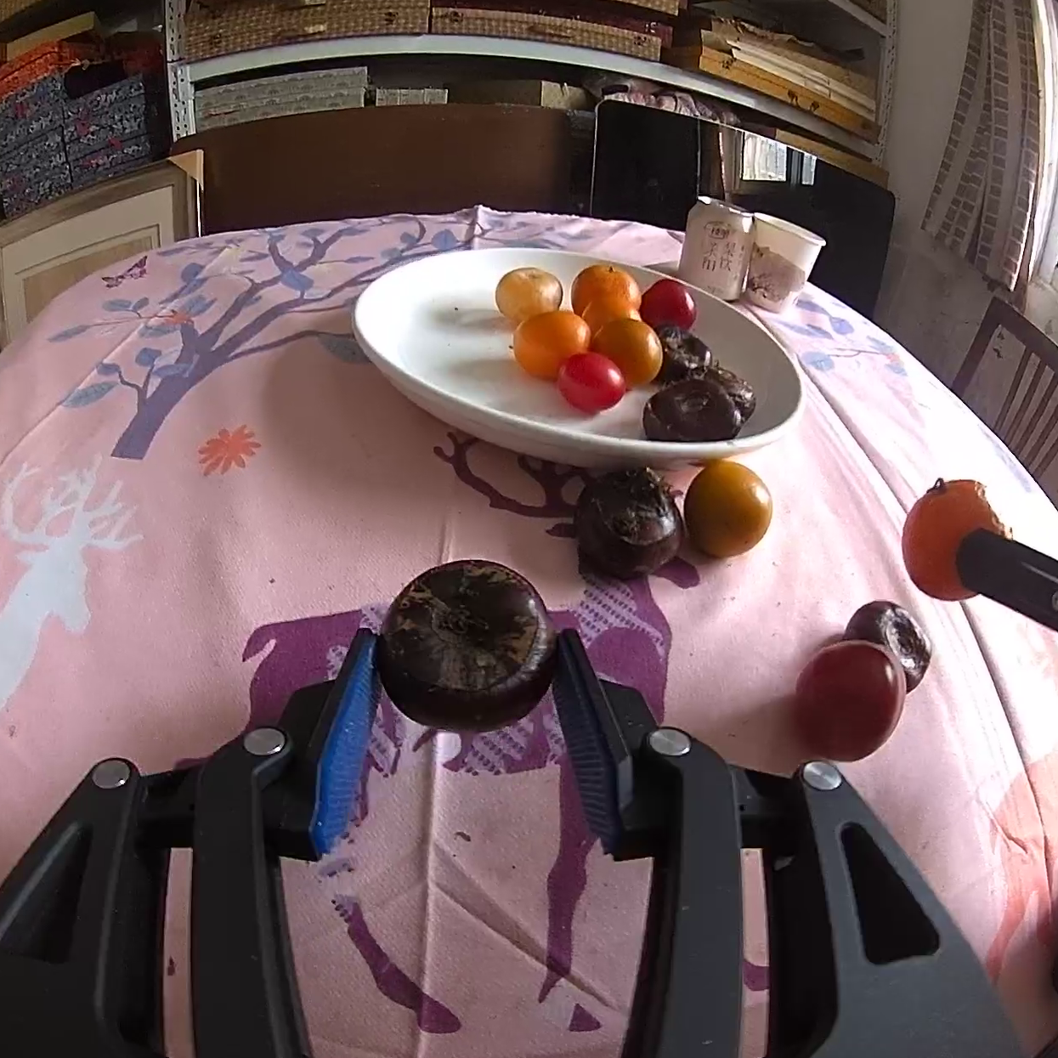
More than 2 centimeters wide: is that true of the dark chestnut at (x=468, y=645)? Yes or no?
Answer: yes
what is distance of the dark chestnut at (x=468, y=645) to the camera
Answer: 11.1 centimeters
